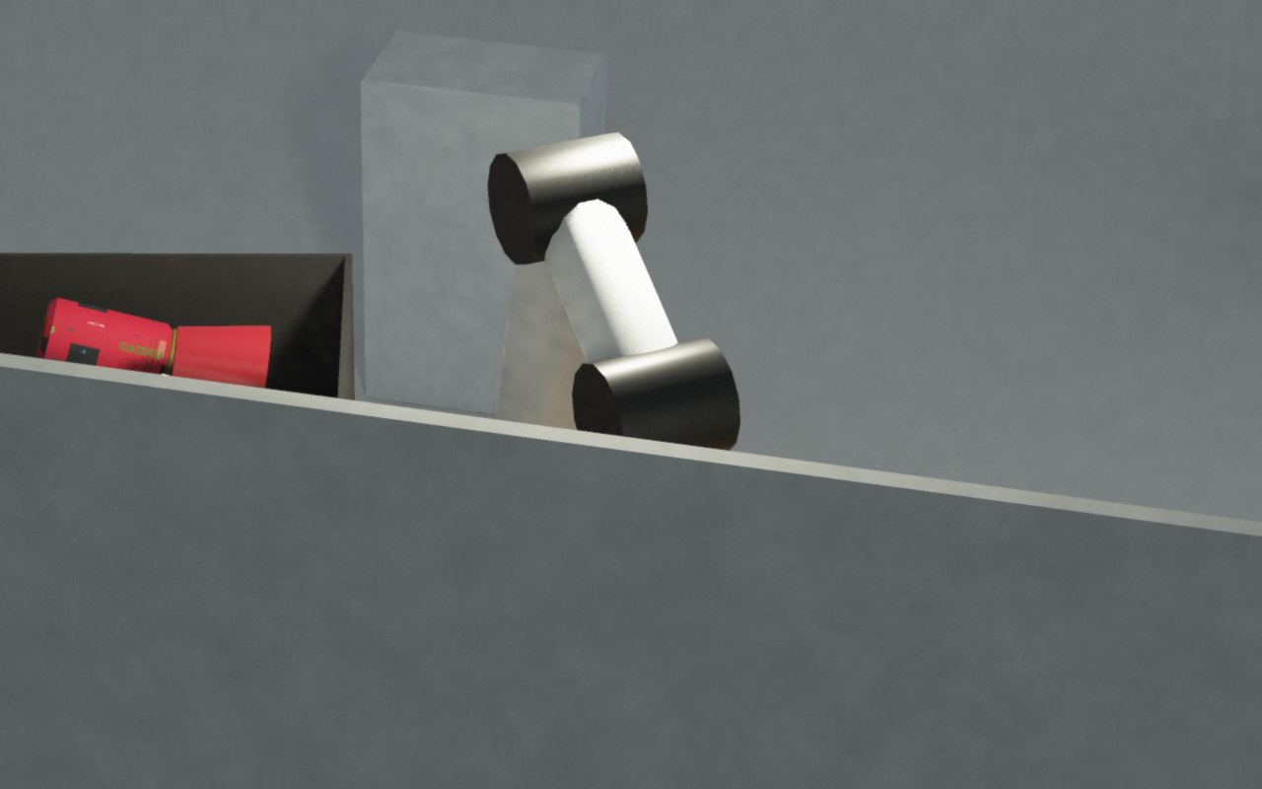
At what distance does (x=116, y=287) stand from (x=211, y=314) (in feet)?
0.352

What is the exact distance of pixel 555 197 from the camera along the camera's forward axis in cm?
264.7

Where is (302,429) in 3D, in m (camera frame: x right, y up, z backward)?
(-0.263, -0.028, -2.310)

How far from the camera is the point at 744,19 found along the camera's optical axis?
21.685 feet

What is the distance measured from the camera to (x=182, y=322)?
3211 mm

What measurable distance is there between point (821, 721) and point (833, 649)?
73 millimetres

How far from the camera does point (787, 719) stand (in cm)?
235.5

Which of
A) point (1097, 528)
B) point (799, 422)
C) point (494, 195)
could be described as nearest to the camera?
point (1097, 528)

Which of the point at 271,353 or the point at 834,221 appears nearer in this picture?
the point at 271,353

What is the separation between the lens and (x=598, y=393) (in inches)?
100.67

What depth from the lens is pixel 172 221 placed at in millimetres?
5651

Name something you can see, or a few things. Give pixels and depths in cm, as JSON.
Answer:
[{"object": "cup", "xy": [223, 354], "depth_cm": 299.3}]

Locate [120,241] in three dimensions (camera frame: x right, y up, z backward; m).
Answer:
(-0.983, 0.296, -5.573)

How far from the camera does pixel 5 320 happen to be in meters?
3.195

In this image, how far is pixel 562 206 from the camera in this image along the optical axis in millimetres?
2649

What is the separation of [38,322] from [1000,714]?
1344mm

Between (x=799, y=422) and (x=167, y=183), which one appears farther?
(x=167, y=183)

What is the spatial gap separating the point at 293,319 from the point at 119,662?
2.672 feet
